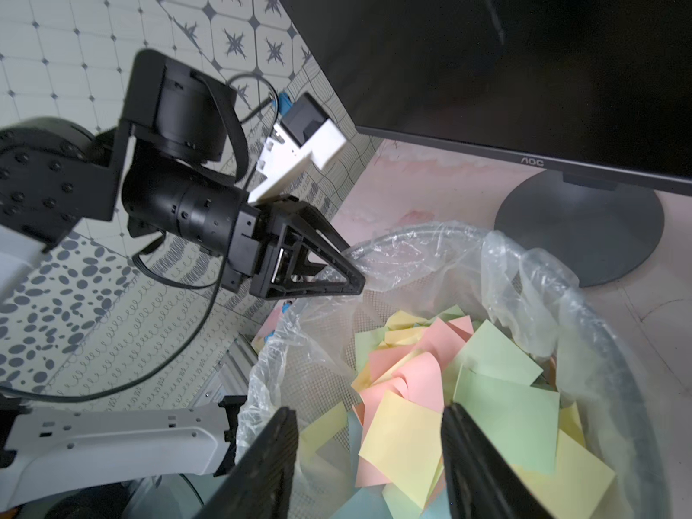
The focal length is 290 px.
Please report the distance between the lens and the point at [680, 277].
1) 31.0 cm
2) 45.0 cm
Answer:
1
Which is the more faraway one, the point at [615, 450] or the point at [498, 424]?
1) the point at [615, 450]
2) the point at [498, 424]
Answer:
2
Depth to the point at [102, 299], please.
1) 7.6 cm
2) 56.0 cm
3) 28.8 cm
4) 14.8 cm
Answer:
2
